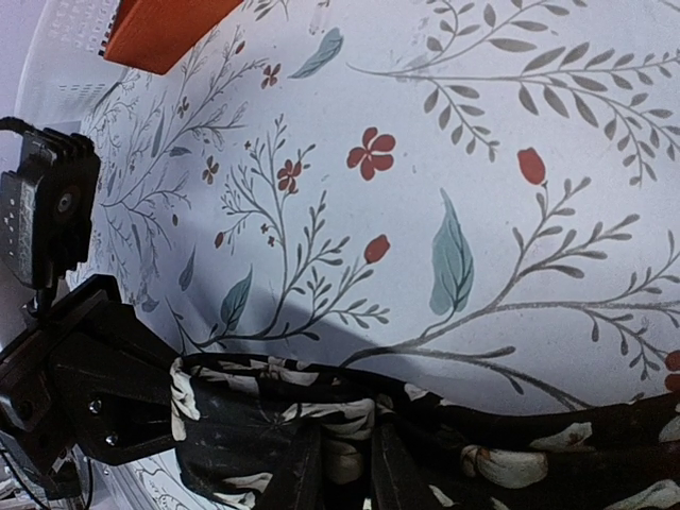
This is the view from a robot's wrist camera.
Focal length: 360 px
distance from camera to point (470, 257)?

8.8 centimeters

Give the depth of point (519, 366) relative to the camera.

7.8 centimeters

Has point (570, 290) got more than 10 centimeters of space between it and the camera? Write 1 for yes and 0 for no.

0

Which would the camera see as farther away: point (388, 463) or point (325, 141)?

point (325, 141)

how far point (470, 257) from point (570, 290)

2.7 centimeters

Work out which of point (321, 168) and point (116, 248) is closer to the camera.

point (321, 168)

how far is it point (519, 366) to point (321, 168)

8.6 centimeters

